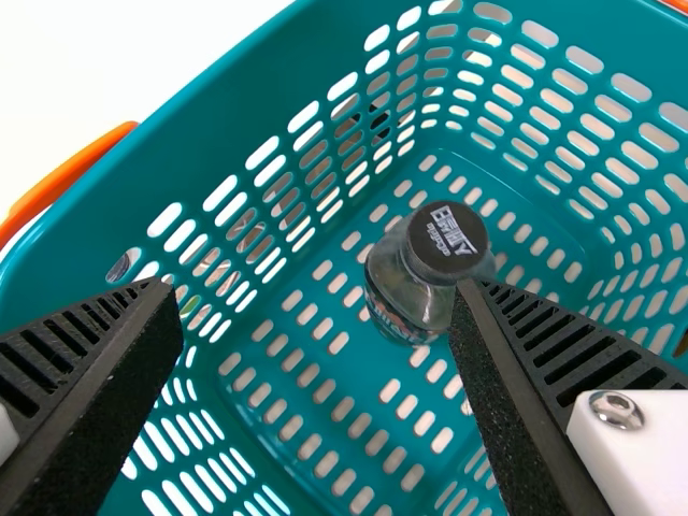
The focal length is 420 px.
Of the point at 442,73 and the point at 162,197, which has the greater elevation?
point at 162,197

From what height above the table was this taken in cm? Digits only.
34.3

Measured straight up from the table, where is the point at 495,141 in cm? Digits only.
2.8

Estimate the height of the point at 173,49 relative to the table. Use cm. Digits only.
0.0

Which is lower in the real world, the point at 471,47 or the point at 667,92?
point at 471,47

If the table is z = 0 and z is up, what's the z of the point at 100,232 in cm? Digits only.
17.0

